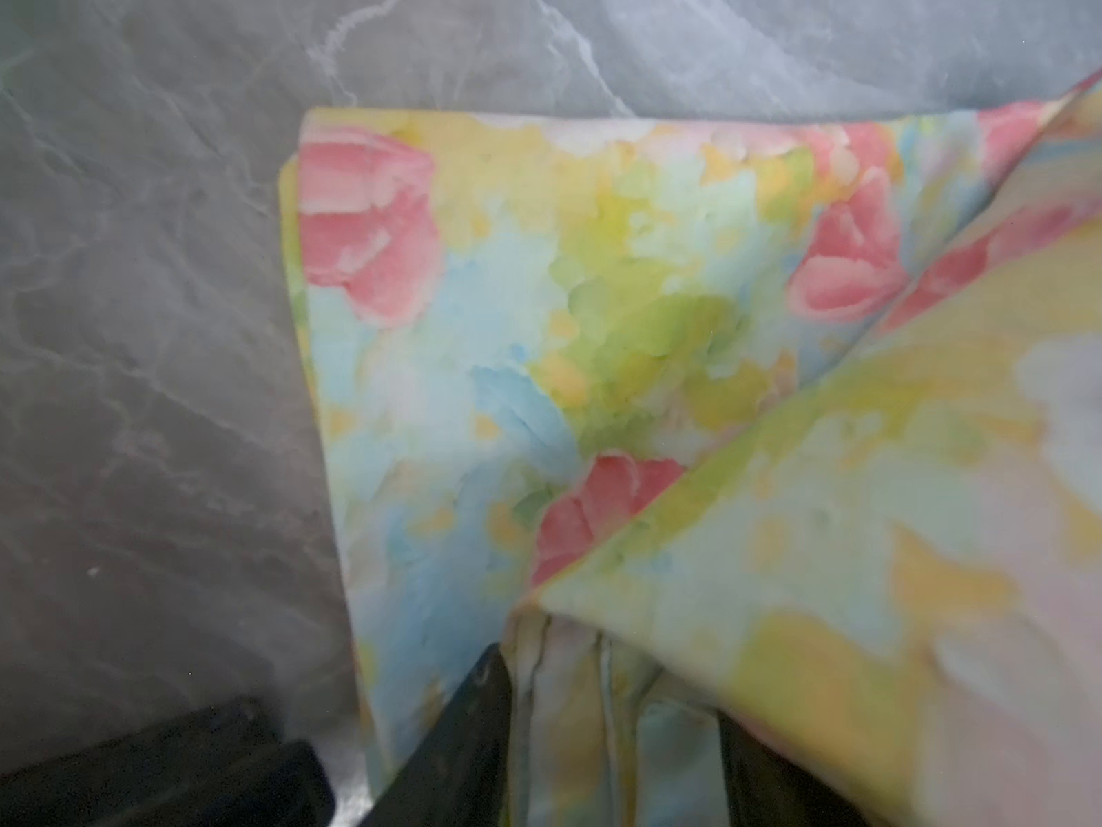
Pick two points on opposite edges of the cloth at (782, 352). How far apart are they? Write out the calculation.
Physical size ≈ 11.3 cm
Opposite edges: (777, 125), (791, 760)
Apparent size = √((791 − 777)² + (760 − 125)²) = 635 px
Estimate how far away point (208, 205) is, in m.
0.101
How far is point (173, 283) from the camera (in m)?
0.098
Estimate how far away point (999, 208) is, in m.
0.109
